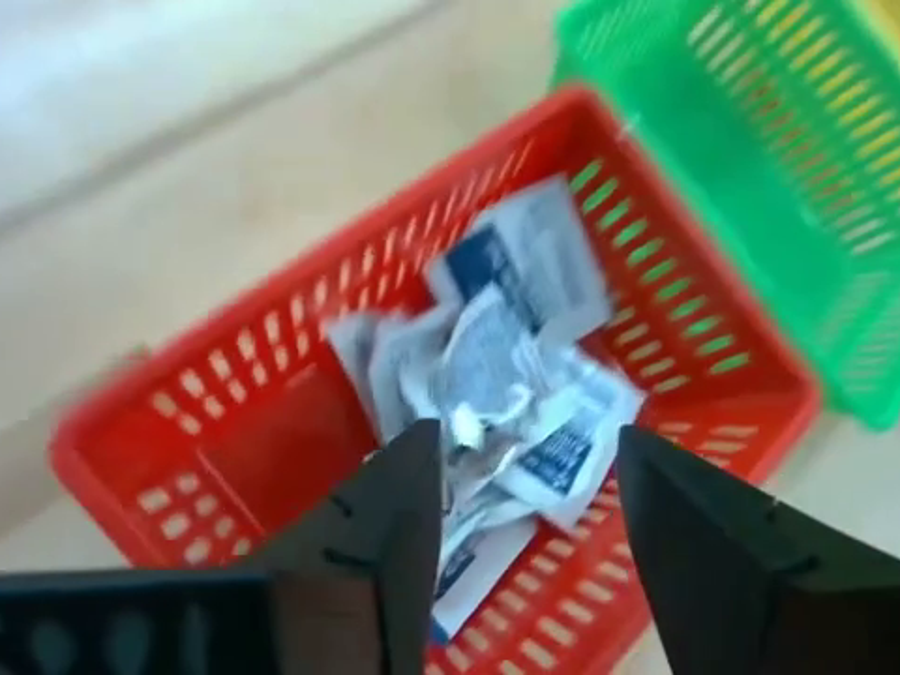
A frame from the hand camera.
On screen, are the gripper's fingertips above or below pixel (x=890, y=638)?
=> above
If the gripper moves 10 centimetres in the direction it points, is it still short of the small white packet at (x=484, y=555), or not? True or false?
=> false
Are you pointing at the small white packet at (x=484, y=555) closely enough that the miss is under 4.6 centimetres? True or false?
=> false
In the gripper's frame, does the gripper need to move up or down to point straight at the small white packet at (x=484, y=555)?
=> down
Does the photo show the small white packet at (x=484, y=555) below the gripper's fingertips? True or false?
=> true
